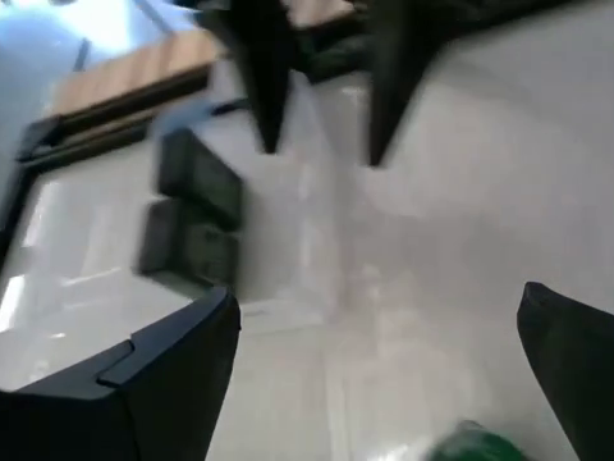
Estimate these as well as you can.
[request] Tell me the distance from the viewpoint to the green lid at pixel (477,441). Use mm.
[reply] approximately 207 mm
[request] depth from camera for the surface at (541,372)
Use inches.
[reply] approximately 3.6 in
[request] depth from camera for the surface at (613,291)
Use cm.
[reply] approximately 23.5 cm
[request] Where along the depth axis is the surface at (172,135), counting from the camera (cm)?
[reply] approximately 33.2 cm
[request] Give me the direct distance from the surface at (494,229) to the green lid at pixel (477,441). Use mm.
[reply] approximately 141 mm
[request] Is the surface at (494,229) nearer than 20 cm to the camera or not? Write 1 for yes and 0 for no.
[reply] 0
